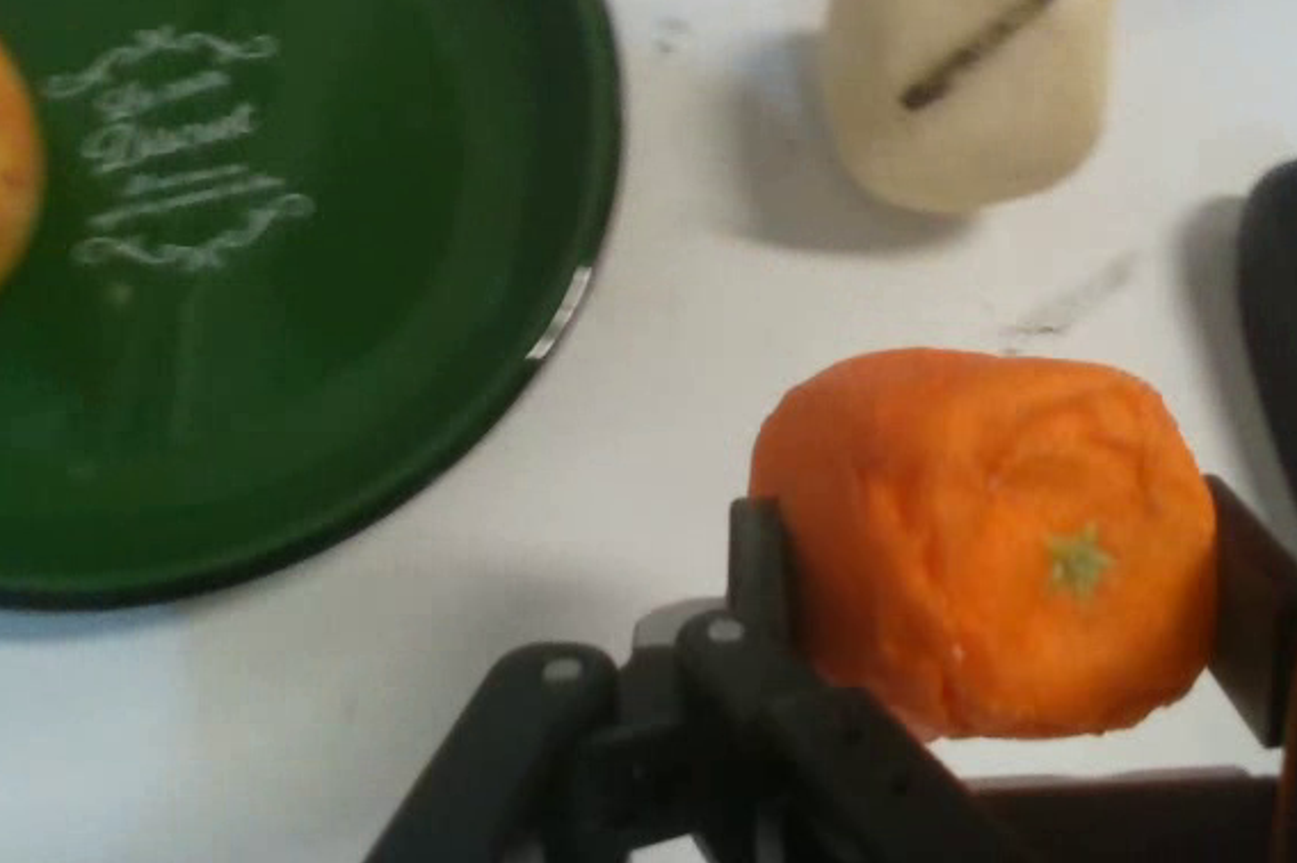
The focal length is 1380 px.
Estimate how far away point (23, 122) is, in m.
0.291
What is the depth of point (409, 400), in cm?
32.1
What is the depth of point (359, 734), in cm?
31.2
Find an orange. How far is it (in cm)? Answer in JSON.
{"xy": [987, 537], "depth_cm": 15.3}
